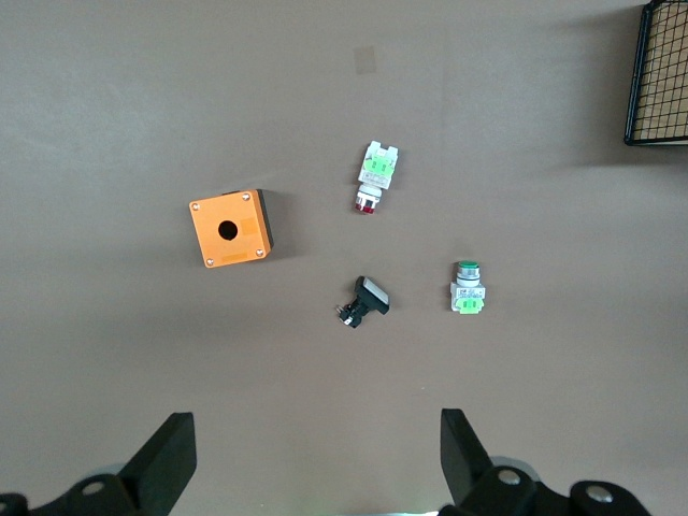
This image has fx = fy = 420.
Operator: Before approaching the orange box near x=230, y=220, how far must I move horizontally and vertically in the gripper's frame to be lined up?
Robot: left by 120 mm, up by 82 mm
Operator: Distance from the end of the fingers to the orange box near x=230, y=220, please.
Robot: 340 mm
